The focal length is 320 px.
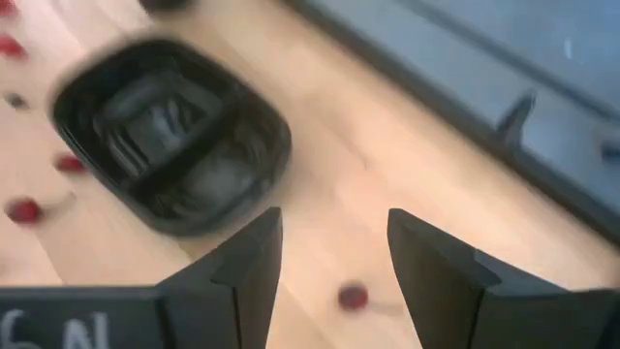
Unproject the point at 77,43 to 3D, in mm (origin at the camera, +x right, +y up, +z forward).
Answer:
(-288, 163, 387)

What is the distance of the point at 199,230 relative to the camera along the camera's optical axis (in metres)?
0.249

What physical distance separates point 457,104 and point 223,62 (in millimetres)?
267

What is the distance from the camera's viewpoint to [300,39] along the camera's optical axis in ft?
1.259

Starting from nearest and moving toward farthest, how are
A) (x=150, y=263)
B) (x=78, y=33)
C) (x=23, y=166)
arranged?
(x=150, y=263) < (x=23, y=166) < (x=78, y=33)

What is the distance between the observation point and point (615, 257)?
271mm

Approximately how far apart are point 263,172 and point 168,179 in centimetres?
9.5

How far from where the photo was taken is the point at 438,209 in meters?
0.292

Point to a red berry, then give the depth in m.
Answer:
[353, 297], 0.263 m

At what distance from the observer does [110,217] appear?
0.295m

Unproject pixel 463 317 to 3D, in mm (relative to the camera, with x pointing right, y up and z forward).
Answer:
(34, -31, 68)

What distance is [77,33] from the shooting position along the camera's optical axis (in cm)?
39.4

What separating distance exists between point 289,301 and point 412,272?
19.4 centimetres

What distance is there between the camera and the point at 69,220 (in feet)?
0.963

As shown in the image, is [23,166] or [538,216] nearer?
[538,216]

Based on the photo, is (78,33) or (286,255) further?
(78,33)

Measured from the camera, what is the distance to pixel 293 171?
0.312 m

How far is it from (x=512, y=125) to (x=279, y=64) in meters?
0.257
